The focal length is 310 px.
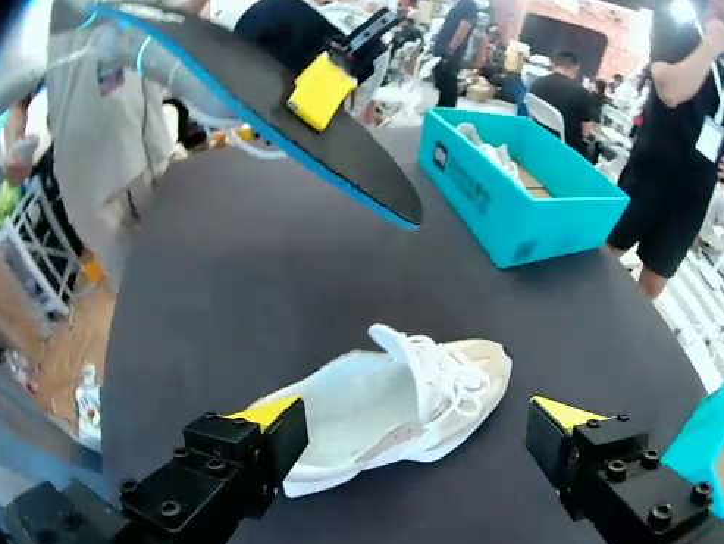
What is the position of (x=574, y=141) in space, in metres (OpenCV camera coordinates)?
(1.326, -0.883, 1.524)

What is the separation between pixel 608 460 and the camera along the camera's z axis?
0.156 ft

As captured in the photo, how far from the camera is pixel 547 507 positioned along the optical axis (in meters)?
0.222

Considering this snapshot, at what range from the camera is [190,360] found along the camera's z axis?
348 millimetres

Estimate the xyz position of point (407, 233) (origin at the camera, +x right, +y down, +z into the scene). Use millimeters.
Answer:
(76, -66, 517)

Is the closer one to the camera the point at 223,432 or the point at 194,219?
the point at 223,432

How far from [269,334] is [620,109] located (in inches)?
196.66

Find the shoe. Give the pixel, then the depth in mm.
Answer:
[367, 415], 249 mm

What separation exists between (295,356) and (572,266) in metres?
0.498

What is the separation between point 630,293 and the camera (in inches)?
17.25

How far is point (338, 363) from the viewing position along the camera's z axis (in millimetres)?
254

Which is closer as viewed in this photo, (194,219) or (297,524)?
(297,524)

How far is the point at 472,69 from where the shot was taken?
12.433ft

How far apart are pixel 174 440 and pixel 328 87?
37.8 centimetres

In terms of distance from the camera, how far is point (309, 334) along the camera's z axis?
382mm

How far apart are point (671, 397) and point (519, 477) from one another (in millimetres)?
343

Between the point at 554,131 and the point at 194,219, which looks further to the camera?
the point at 554,131

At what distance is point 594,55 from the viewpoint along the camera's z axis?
301.2cm

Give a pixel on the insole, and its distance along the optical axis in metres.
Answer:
(273, 97), 0.112 metres
